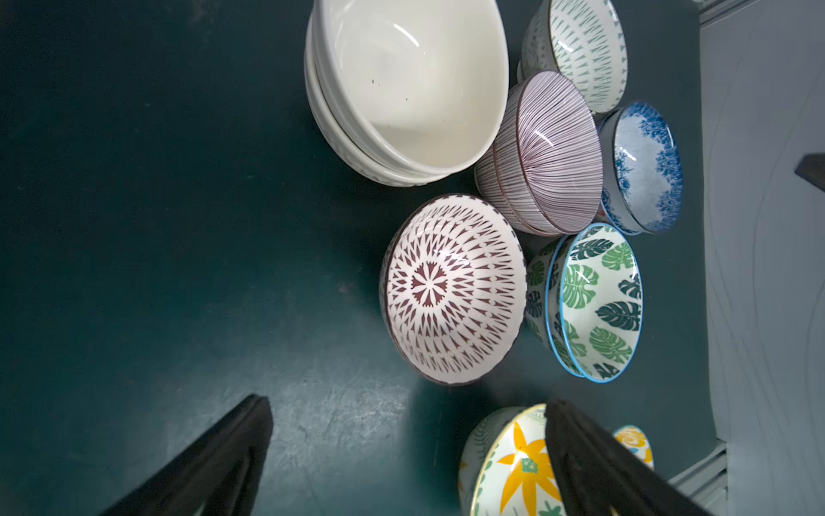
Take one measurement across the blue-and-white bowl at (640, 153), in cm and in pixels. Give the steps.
Physical span ≈ 11.2 cm
Opposite edges: (639, 233), (642, 101)
Span in pixels = √((642 - 639)² + (233 - 101)²) = 132 px
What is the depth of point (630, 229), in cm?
26.4
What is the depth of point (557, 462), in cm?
8.9
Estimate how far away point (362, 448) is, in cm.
20.7
